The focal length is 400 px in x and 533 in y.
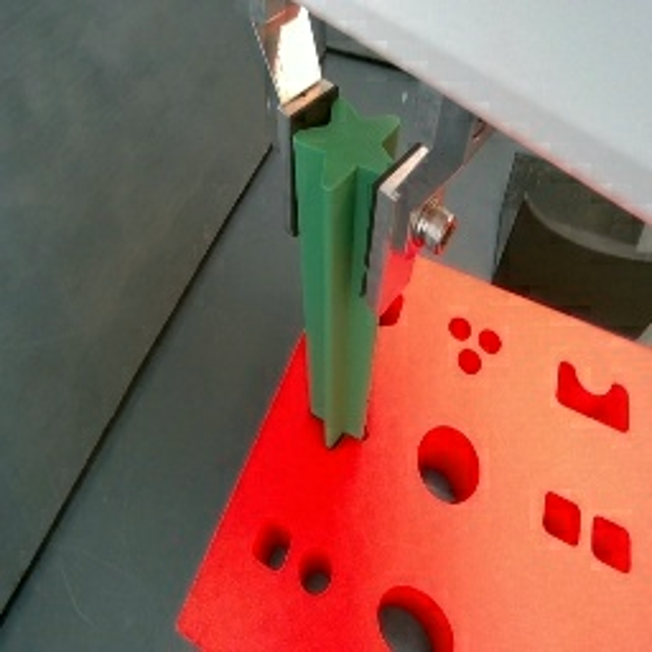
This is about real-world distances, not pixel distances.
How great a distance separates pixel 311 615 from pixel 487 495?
0.353 feet

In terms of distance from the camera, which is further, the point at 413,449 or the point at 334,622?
the point at 413,449

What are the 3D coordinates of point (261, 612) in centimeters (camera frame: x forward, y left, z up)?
(20.0, 2.9, -10.7)

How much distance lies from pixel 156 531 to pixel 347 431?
0.144 metres

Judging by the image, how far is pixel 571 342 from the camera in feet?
0.871

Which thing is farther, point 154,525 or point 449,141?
point 154,525

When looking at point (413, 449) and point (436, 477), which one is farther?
point (436, 477)

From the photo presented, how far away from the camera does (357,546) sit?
212 mm

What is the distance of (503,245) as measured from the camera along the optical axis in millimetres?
352

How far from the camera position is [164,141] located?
349mm

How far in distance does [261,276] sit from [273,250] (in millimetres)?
26

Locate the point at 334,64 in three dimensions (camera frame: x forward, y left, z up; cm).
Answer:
(51.9, -2.2, 25.9)

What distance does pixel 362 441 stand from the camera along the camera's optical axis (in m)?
0.238

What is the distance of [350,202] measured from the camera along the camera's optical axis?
123 millimetres

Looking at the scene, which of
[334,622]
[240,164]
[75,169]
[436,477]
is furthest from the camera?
[240,164]

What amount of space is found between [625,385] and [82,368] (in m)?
0.366

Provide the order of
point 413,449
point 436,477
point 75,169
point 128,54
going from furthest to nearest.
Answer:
point 128,54 > point 75,169 > point 436,477 > point 413,449

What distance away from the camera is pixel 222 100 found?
0.397 meters

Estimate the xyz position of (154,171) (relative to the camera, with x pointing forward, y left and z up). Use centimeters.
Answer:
(34.0, 14.1, 10.1)

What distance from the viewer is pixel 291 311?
0.347 meters

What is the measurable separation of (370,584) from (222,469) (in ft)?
0.417

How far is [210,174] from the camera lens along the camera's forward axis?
38.0 cm

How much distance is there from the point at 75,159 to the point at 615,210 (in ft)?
1.506
